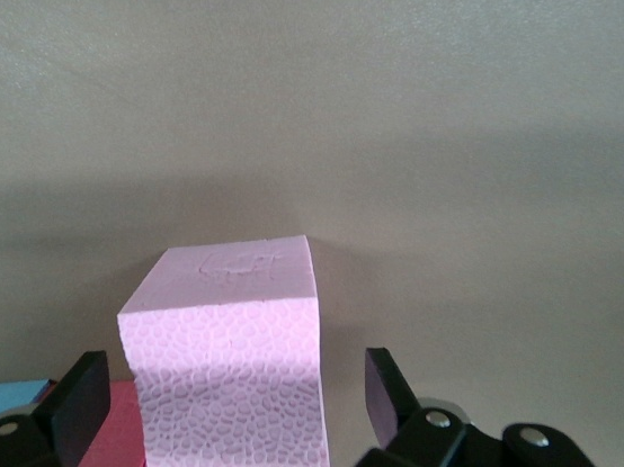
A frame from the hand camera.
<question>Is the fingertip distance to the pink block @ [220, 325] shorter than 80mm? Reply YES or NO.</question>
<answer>YES</answer>
